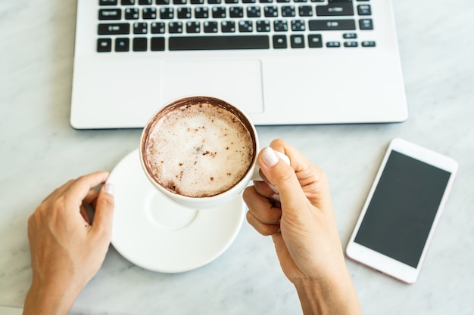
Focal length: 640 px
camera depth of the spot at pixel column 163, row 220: 65.9 centimeters
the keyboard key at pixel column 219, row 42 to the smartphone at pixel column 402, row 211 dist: 27.0 centimeters
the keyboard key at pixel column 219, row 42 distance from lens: 70.3 centimeters
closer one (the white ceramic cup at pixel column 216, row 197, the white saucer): the white ceramic cup
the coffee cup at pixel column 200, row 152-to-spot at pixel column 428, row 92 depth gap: 18.1 centimeters
